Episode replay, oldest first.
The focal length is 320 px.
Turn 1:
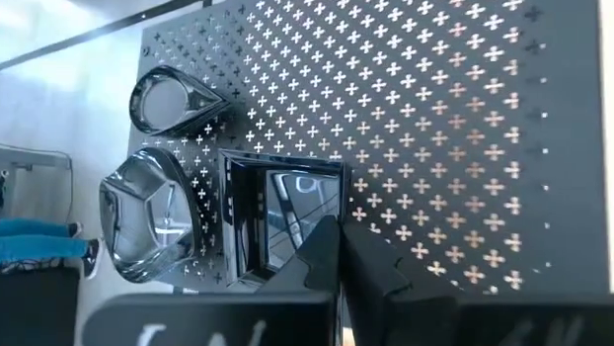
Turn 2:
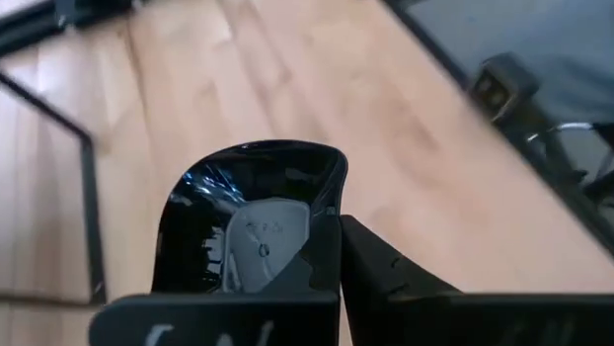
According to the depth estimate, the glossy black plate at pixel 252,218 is 132 mm from the camera.
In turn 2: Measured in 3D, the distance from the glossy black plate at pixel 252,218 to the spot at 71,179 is 345 mm.
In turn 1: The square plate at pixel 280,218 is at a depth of 177 mm.
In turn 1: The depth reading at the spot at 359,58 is 178 mm.
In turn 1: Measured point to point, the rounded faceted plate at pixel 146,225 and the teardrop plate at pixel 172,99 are 95 mm apart.
